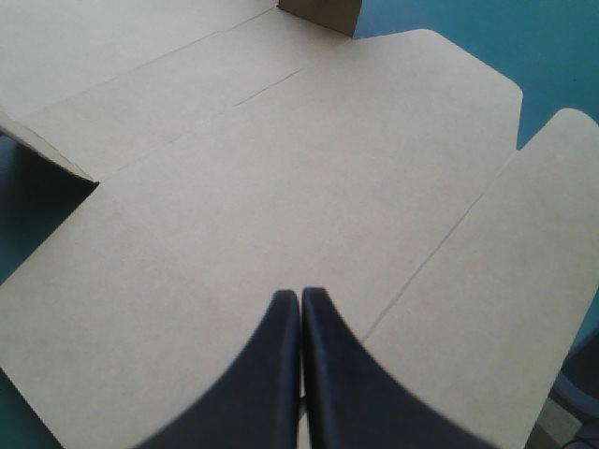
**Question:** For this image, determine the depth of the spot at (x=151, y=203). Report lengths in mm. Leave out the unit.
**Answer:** 306

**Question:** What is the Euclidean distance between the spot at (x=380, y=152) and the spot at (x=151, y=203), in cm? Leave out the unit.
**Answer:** 17.9

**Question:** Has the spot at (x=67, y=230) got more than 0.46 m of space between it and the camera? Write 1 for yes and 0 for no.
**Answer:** 0

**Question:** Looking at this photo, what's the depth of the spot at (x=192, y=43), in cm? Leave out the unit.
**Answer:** 41.4

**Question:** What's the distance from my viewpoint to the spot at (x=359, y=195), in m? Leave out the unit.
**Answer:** 0.337

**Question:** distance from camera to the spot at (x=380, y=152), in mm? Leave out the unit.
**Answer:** 368

